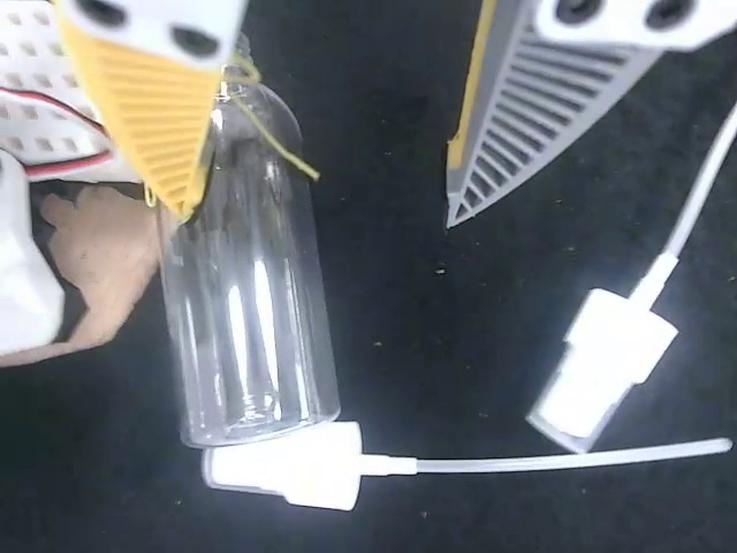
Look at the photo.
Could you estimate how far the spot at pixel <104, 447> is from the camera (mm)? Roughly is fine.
Around 160 millimeters.

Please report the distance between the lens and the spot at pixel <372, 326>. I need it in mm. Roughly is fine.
The spot at pixel <372, 326> sits about 162 millimeters away.

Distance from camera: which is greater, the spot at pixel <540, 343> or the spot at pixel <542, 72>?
The spot at pixel <540, 343> is deeper.

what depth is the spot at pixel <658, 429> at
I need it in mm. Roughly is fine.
I'd say 161 millimeters.

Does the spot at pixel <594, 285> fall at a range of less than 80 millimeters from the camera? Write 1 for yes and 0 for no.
0

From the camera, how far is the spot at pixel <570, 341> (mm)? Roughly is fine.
161 millimeters from the camera.

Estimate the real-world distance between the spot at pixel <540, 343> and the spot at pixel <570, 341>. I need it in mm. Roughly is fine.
approx 9 millimeters

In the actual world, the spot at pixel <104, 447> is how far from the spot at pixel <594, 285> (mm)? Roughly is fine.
Around 158 millimeters.

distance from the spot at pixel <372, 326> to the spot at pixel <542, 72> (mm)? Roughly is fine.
Best guess: 96 millimeters.

